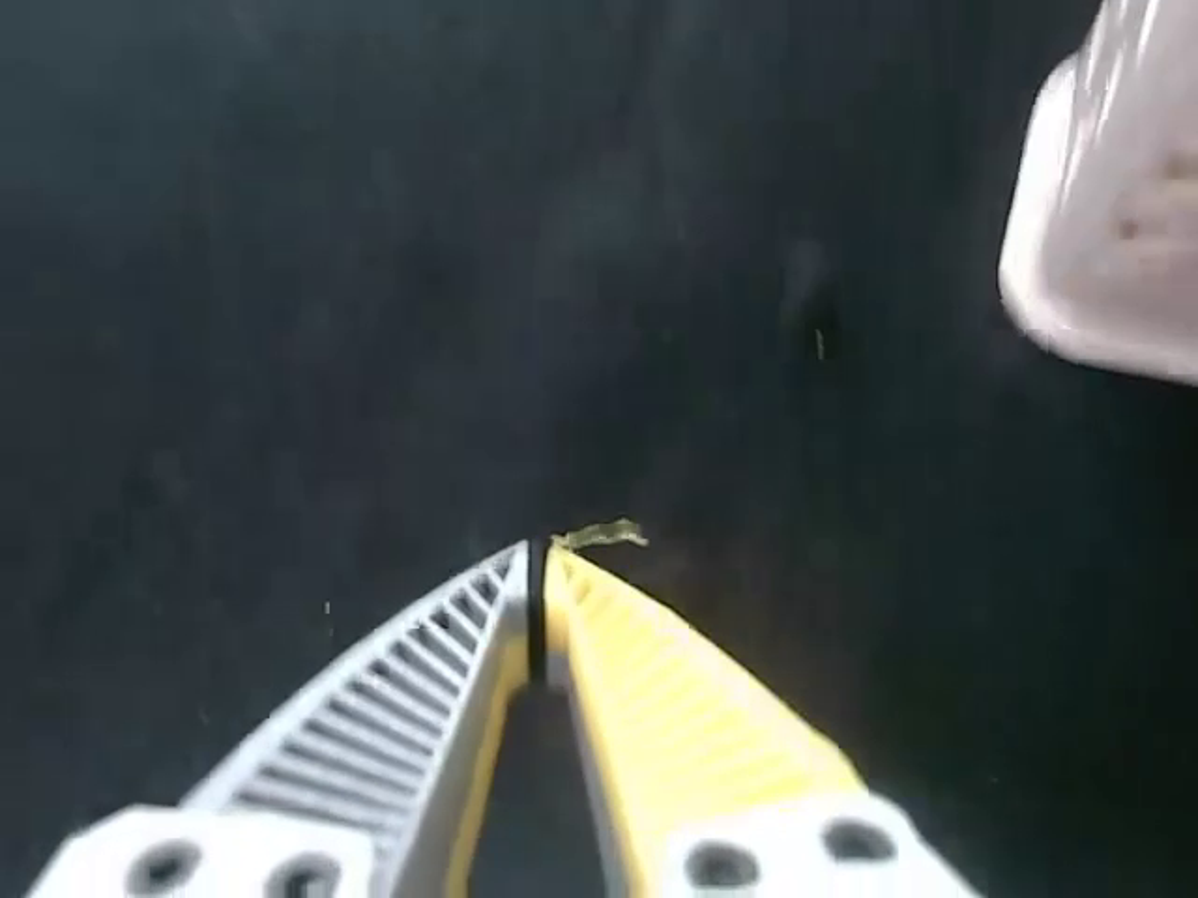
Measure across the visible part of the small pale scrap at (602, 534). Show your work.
Real size ≈ 1.8 cm
Edge pixels: (553, 537), (642, 532)
Apparent size = √((642 − 553)² + (537 − 532)²) = 89 px
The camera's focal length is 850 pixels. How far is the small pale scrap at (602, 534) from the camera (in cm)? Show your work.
Depth = focal length × real size / apparent size = 850 × 1.8 / 89 = 17.2 cm
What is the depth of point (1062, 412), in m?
0.165
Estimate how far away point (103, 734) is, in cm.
17.5
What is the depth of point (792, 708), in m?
0.154
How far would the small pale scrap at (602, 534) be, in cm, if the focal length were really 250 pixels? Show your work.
Depth = focal length × real size / apparent size = 250 × 1.8 / 89 = 5.1 cm
